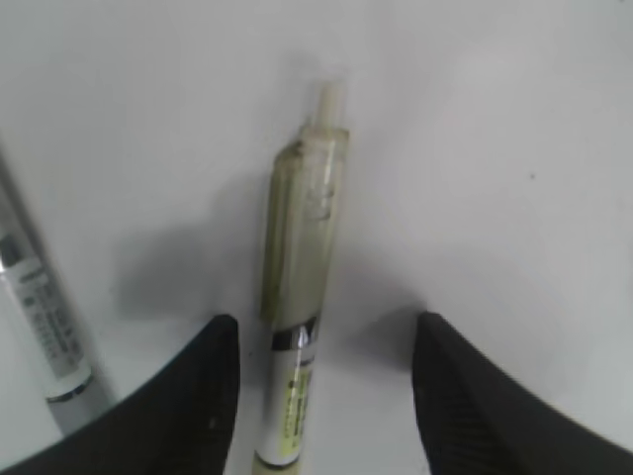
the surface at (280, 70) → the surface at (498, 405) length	77 mm
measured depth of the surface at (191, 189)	114 mm
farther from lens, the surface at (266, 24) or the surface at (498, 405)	the surface at (266, 24)
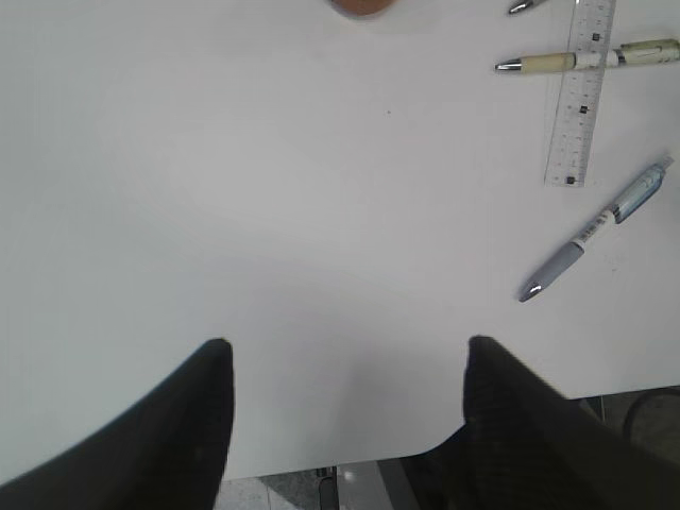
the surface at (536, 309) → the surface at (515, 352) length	33 mm
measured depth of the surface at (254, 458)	360 mm
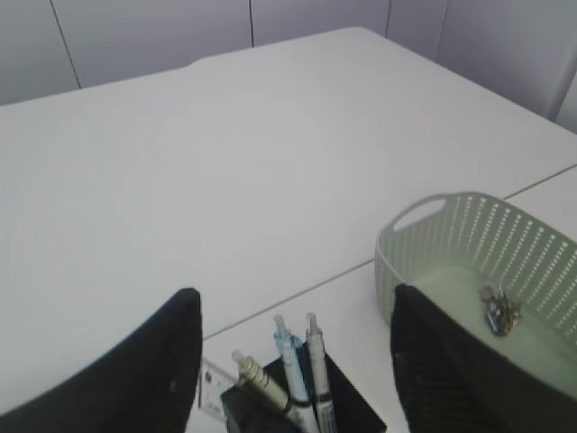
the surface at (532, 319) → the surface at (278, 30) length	865 mm
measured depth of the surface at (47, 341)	413 mm
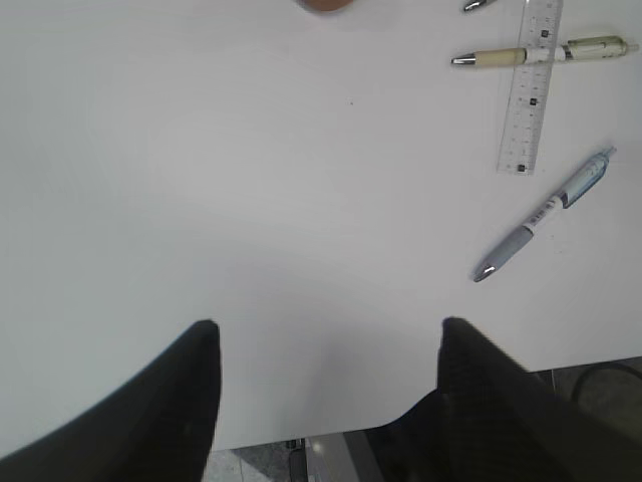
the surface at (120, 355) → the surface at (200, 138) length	165 mm
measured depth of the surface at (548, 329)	379 mm
